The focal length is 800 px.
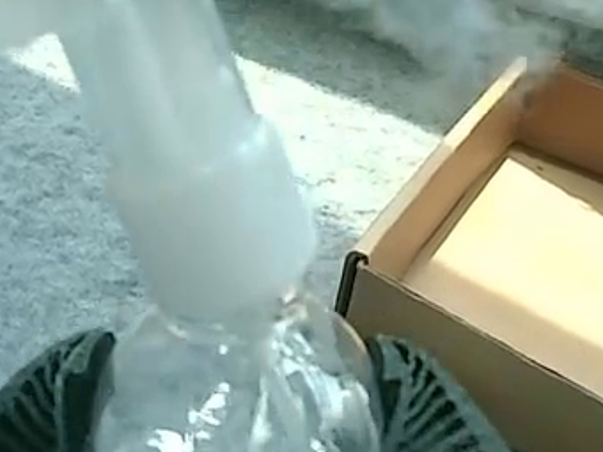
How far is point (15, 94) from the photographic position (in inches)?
13.57

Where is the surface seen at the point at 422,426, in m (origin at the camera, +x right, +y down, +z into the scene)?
(0.015, 0.026, 0.104)

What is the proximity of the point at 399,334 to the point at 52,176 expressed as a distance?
0.506ft

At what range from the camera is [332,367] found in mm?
114

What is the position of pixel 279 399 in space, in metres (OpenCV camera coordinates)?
(-0.003, 0.024, 0.111)

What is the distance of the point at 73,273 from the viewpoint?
272 millimetres

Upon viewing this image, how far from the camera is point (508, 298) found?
284 mm

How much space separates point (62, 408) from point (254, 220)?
0.124 ft

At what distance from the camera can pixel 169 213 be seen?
0.093 m

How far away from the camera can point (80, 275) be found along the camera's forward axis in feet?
0.892

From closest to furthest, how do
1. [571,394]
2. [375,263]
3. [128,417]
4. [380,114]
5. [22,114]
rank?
[128,417] → [571,394] → [375,263] → [22,114] → [380,114]

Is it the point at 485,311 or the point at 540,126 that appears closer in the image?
the point at 485,311

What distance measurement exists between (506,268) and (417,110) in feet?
0.335

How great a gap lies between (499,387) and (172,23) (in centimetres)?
17.0

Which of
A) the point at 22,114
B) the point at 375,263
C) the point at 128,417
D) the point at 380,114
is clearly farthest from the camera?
the point at 380,114

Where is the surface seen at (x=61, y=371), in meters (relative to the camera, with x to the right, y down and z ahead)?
(-0.034, 0.020, 0.112)

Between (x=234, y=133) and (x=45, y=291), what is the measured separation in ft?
0.631

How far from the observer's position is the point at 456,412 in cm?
10.5

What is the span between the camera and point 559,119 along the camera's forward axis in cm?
33.7

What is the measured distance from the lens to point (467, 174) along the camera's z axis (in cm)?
31.1

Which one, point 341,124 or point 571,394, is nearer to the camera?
point 571,394

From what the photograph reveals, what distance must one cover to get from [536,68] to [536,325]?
0.114m

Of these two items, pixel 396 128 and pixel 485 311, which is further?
pixel 396 128
